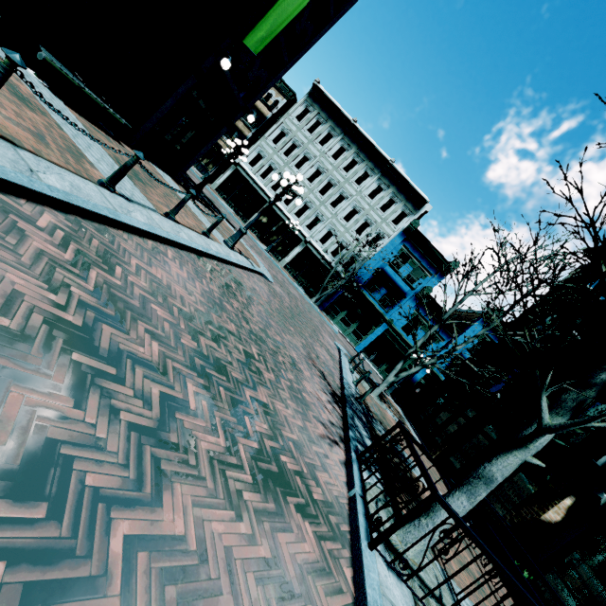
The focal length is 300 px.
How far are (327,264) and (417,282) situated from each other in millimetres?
8174

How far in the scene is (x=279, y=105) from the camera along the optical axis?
95.9 feet

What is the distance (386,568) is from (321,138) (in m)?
30.7

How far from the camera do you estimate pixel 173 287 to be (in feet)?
15.7

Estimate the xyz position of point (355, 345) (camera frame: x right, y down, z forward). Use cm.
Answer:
(476, 382, 2747)

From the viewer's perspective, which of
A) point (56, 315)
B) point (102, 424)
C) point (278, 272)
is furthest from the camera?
point (278, 272)

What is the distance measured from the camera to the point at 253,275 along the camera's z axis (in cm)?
1202

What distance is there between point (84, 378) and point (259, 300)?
23.7ft

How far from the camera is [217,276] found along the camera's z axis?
24.3 feet

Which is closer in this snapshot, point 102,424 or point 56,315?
point 102,424

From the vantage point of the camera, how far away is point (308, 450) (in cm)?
445

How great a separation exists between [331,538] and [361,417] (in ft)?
17.1

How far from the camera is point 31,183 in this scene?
130 inches

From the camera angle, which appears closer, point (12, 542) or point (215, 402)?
point (12, 542)

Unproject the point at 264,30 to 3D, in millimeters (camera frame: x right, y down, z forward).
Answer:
(-1231, -8739, 9727)

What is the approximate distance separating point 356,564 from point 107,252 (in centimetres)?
467

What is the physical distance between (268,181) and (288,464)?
28362 mm

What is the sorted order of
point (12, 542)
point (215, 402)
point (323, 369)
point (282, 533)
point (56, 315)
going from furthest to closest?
1. point (323, 369)
2. point (215, 402)
3. point (282, 533)
4. point (56, 315)
5. point (12, 542)

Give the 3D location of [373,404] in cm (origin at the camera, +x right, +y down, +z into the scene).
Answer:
(278, 402, 1195)

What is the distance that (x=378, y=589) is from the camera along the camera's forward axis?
3033 mm

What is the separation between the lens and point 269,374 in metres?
5.42

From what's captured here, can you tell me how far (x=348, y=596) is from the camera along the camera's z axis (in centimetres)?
286

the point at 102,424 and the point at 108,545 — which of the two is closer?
the point at 108,545
